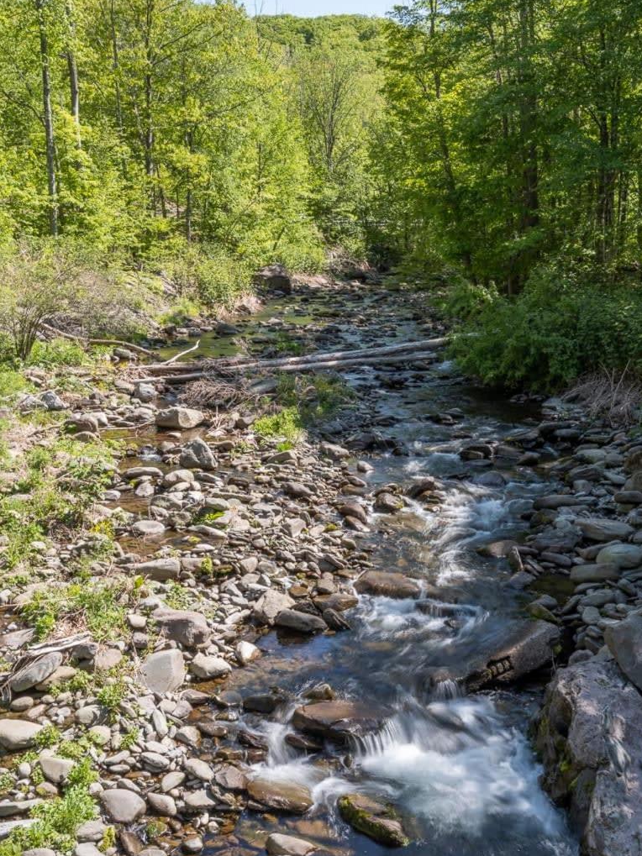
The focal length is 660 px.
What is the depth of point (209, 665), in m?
5.98
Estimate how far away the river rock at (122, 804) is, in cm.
446.1
